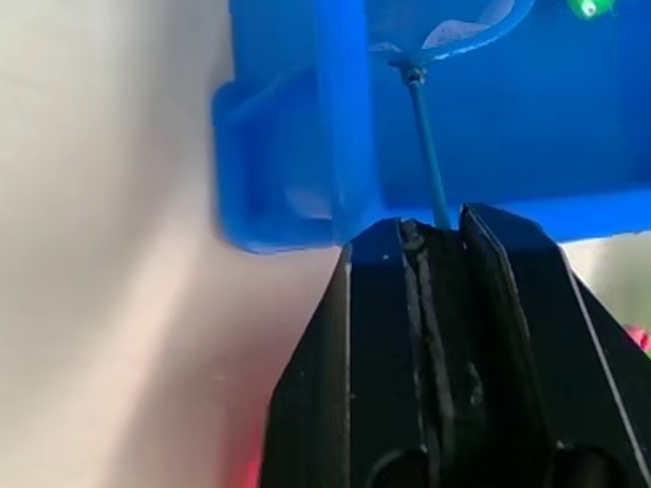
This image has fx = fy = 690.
Input: Would you say the spot at pixel 221,445 lies more than 40 centimetres from where the camera is? (Y/N)
Output: N
Input: please estimate depth for the spot at pixel 100,333
I need it in centimetres.
Output: 18.5 centimetres
Input: The spot at pixel 329,21 is how far from the camera? I need it in centimetres.
Output: 12.5 centimetres
Input: What's the depth to the spot at pixel 77,462? I need it in centimetres.
Output: 18.5 centimetres
Input: Where along the depth axis is the spot at pixel 340,35, counting from the camera? I need it in centimetres.
Output: 12.5 centimetres
